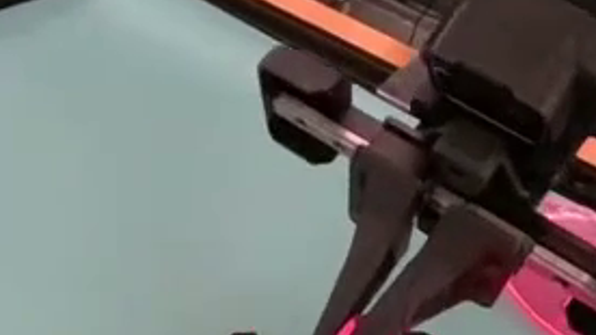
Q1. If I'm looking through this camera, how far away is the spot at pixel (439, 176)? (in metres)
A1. approximately 0.26 m

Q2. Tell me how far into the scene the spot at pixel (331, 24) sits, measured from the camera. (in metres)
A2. approximately 0.70 m

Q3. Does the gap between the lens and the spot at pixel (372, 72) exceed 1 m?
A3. no

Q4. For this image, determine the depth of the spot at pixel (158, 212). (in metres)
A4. approximately 0.42 m

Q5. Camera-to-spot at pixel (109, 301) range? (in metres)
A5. approximately 0.35 m

